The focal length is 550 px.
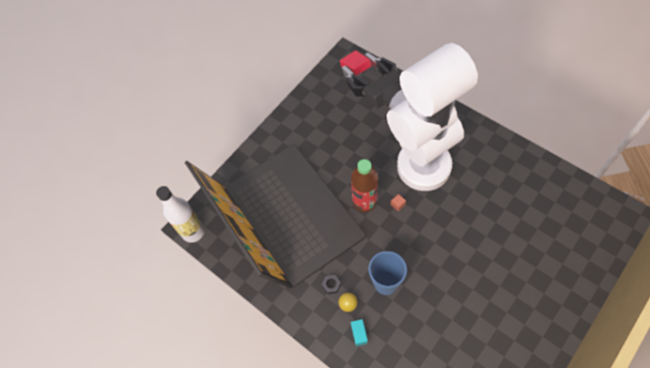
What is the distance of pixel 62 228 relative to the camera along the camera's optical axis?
220.9 cm

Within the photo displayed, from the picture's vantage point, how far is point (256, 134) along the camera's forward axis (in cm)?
151.3

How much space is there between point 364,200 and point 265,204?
0.260 meters

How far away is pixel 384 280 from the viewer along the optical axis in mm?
1303

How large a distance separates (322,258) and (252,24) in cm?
162.9

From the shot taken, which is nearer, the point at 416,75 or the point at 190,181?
the point at 416,75

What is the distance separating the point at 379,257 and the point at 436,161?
27.9 cm

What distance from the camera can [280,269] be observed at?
1.306 m

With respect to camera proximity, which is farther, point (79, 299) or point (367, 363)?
point (79, 299)

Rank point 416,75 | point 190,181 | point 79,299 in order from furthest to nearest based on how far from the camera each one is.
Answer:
1. point 190,181
2. point 79,299
3. point 416,75

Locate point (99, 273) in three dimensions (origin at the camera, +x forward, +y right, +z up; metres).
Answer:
(2.113, -0.867, -0.345)

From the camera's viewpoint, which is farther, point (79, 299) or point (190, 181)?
point (190, 181)

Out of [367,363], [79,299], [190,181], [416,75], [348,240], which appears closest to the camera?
[416,75]

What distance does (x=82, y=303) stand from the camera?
2.064 metres

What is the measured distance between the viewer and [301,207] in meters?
1.392

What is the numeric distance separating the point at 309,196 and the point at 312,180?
1.80 inches

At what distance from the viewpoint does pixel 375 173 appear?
1272 mm

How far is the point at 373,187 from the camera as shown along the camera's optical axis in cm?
127.6

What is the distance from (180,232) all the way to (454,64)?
73.7cm

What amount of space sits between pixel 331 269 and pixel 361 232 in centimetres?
11.7

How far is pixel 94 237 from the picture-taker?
218.1 centimetres

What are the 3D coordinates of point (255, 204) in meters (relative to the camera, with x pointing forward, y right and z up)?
(1.405, -0.176, -0.051)

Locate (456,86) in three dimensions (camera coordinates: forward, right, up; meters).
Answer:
(1.068, 0.253, 0.188)
